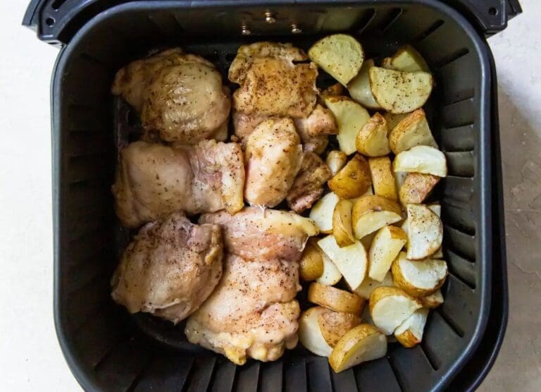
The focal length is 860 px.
(1) Looking at this picture, how long is the cooked chicken thigh near x=177, y=180?
A: 427 mm
B: 138 mm
C: 243 mm
D: 79 mm
Solution: D
(2) Guess the length of the potato wedge near x=400, y=89.
A: 36 mm
B: 20 mm
Solution: A
(3) Say the depth of the cooked chicken thigh near x=177, y=180.
A: 765 mm
B: 510 mm
Solution: B
